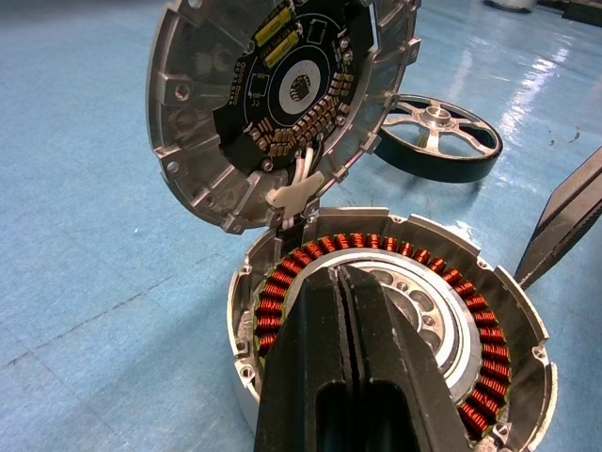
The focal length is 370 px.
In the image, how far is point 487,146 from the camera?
0.770ft

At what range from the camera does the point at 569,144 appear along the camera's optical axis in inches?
11.37

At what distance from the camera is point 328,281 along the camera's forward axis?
0.287ft

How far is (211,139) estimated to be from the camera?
0.096 meters

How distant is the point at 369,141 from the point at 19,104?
231 millimetres

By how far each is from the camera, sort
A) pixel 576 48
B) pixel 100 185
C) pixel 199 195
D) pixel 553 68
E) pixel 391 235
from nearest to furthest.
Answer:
pixel 199 195 → pixel 391 235 → pixel 100 185 → pixel 553 68 → pixel 576 48

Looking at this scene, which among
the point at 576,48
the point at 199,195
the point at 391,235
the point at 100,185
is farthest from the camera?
the point at 576,48

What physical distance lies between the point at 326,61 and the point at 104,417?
5.02 inches

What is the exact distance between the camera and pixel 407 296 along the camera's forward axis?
11.6 centimetres

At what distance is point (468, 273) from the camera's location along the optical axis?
0.132 metres

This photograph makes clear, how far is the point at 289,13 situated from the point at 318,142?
0.141ft

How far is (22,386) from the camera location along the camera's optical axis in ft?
0.381

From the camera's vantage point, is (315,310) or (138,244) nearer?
(315,310)

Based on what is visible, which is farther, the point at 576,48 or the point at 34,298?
the point at 576,48

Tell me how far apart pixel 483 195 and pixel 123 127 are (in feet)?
0.742

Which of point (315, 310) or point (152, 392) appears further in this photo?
point (152, 392)

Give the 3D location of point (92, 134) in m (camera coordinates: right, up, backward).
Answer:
(-0.125, 0.059, -0.220)

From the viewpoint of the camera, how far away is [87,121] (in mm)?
230

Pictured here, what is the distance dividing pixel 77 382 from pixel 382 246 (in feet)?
0.368

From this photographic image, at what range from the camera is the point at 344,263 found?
0.122 m

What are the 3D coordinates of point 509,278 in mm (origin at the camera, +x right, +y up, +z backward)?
(69, -15, -122)

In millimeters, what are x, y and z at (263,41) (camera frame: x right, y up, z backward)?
(-9, 47, -91)

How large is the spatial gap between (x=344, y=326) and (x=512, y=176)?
0.223 meters
